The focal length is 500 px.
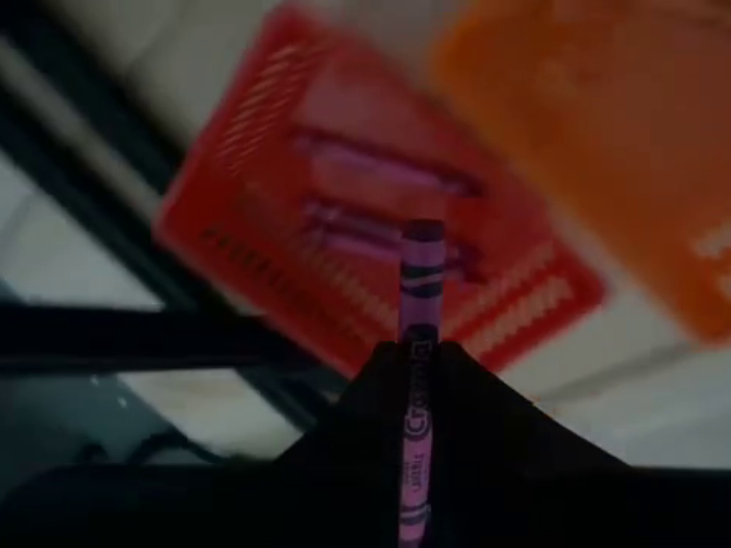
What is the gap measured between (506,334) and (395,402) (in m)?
0.157

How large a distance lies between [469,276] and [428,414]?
6.43 inches

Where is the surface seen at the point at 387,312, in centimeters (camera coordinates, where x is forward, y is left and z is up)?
(27.4, -1.2, -2.2)

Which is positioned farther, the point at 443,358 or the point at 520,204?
the point at 520,204

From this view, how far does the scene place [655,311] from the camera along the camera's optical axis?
9.60 inches

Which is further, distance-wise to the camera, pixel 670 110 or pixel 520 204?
pixel 520 204

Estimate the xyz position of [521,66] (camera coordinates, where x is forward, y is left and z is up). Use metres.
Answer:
(0.194, -0.061, 0.081)

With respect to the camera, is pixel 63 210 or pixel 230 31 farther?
pixel 63 210

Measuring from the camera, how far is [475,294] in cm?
25.7

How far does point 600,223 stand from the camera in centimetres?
18.8

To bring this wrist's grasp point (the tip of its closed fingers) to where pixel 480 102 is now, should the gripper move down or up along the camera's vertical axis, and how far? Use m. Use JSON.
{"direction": "up", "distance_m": 0.074}

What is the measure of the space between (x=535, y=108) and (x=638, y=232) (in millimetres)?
70

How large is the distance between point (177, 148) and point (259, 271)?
0.079 meters

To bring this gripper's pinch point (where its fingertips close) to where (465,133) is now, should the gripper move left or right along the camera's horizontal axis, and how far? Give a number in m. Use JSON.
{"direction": "right", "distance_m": 0.033}

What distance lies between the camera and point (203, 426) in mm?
378

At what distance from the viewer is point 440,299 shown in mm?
99

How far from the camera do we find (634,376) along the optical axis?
0.269 metres

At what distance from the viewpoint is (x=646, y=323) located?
249 millimetres

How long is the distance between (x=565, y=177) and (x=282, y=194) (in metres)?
0.132

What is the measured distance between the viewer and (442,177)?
0.744 feet

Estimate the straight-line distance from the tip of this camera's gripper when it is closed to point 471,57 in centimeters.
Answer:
10.7

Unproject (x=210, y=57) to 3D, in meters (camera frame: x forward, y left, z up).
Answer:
(0.225, 0.071, 0.099)

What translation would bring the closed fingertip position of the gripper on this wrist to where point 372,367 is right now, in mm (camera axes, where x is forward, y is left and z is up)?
(-19, 8, 2)

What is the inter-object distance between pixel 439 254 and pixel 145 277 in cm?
23.6

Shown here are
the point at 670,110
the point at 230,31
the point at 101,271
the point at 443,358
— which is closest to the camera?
the point at 443,358

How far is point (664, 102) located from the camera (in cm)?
18.9

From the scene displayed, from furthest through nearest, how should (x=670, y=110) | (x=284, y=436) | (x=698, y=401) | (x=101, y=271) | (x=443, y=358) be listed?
(x=284, y=436) > (x=101, y=271) > (x=698, y=401) > (x=670, y=110) > (x=443, y=358)
